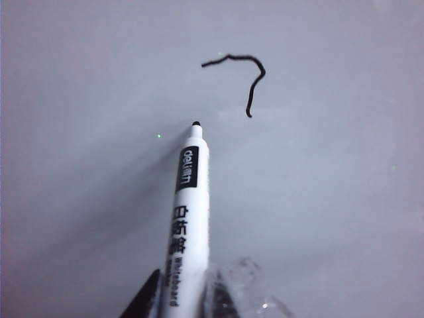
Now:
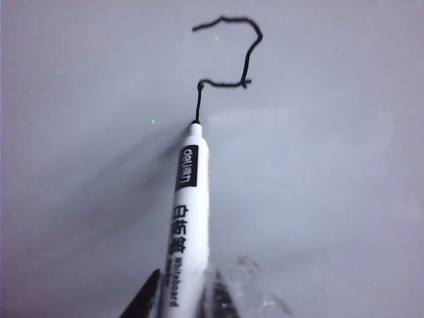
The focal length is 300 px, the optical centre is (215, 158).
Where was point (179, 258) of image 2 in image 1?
on the gripper
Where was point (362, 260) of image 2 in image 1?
[362, 274]
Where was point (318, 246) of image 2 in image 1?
[321, 261]
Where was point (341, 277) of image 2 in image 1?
[343, 290]
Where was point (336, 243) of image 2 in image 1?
[338, 258]
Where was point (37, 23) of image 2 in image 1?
[62, 61]
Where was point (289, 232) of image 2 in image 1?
[293, 248]
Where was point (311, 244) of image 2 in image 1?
[314, 259]
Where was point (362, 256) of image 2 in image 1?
[362, 270]
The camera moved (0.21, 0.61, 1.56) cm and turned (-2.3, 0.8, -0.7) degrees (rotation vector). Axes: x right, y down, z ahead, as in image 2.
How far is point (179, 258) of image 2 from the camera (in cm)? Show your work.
In image 1: it moves with the camera, so can't triangulate
Estimated depth ≈ 9.6 cm
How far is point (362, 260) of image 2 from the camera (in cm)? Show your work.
In image 1: (362, 274)
Lens distortion: small
With the camera's turn undone = (362, 274) rotated by (2.3, -0.8, 0.7) degrees = (353, 261)
Disparity in x = 353 - 362 = -9 px, too small to triangulate
Estimated depth ≈ 17.3 cm
